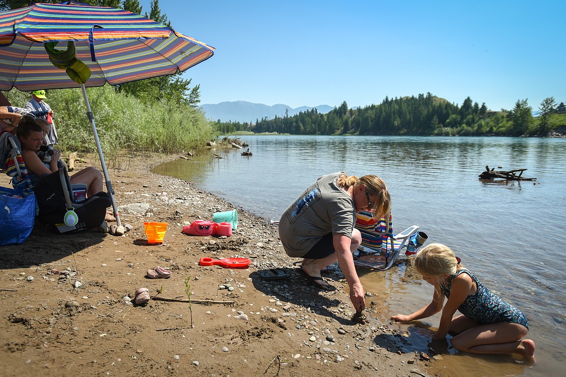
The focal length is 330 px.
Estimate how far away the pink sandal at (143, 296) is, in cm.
339.5
